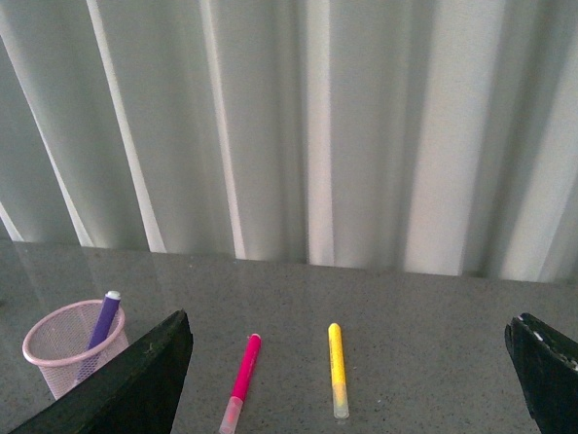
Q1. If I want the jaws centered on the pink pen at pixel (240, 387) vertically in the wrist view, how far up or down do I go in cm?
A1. down: 28.8

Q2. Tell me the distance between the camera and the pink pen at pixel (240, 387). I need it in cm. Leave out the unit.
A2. 42.7

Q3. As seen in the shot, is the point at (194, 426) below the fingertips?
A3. yes

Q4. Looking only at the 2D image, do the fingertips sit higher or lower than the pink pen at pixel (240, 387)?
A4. higher

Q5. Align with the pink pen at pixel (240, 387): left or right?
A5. left

